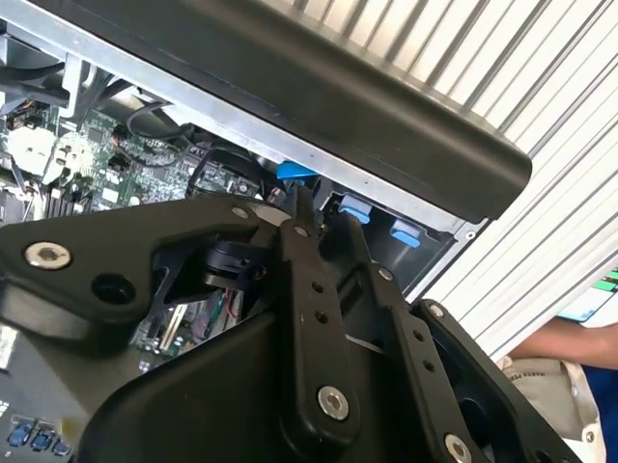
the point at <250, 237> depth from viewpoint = 11 cm
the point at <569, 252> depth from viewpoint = 41 cm
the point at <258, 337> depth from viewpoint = 8 cm
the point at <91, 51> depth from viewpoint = 15 cm
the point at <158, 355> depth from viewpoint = 47 cm
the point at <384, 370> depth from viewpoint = 9 cm
